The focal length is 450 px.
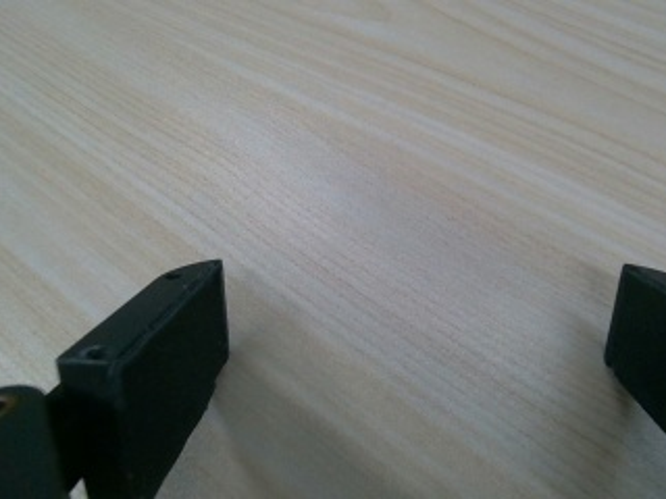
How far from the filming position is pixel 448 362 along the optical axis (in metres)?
0.099

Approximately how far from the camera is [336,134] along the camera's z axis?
133mm

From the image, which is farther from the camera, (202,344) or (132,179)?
(132,179)

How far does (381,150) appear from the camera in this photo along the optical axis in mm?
129

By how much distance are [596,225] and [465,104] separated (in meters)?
0.053

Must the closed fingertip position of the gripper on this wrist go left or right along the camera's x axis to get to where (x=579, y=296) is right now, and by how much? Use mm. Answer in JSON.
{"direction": "right", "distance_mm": 41}

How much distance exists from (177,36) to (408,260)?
11.4 cm

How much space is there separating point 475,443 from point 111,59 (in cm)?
15.8

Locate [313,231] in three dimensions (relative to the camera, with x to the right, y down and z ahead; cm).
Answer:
(-0.5, -0.5, 11.8)

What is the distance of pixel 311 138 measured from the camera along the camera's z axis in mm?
133

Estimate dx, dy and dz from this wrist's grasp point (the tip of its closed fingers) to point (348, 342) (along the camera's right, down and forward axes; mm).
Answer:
(-15, 15, -8)

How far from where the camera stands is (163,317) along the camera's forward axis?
0.067m

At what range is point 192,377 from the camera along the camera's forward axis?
0.246 feet

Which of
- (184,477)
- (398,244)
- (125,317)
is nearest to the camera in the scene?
(125,317)

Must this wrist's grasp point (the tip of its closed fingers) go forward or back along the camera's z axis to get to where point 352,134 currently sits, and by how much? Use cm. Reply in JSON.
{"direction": "forward", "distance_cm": 2.1}

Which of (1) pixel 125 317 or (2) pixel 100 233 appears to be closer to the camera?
(1) pixel 125 317

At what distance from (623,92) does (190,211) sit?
13.4 cm

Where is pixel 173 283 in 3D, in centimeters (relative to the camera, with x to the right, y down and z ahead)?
(-2.6, 0.6, 7.6)

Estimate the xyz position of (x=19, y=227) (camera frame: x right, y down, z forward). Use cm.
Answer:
(-8.1, -0.6, 12.5)

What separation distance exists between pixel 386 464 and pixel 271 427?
0.082 feet

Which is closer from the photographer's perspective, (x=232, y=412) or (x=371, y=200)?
(x=232, y=412)

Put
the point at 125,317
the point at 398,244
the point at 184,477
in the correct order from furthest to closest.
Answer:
the point at 398,244 → the point at 184,477 → the point at 125,317

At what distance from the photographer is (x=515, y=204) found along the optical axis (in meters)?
0.117

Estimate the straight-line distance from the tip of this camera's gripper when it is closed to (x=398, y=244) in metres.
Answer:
0.009

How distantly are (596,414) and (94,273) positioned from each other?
0.121m

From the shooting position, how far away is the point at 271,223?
0.394 feet

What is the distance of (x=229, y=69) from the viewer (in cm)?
14.8
